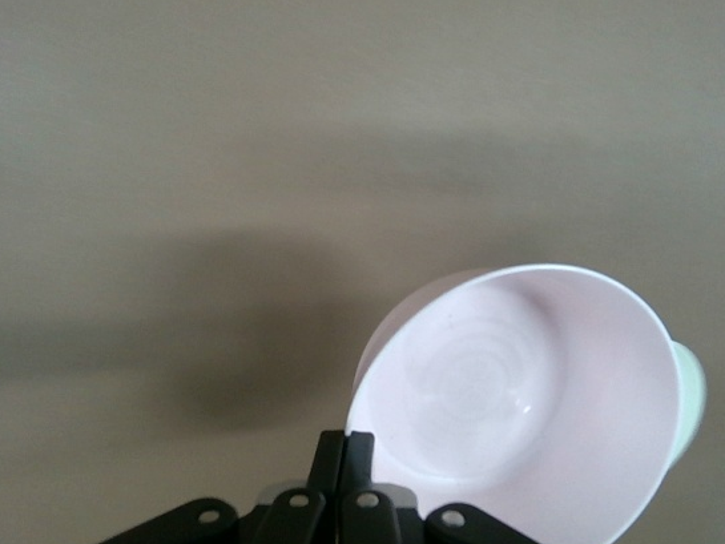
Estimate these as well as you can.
camera depth of pixel x=76, y=176 (mm): 246
depth of pixel x=226, y=174 (mm): 264
pixel x=76, y=176 ↔ pixel x=226, y=174 distance (mm): 68
closer to viewer pixel x=45, y=498 vs pixel x=329, y=439: pixel x=329, y=439
measured depth of pixel x=520, y=145 (mm): 303
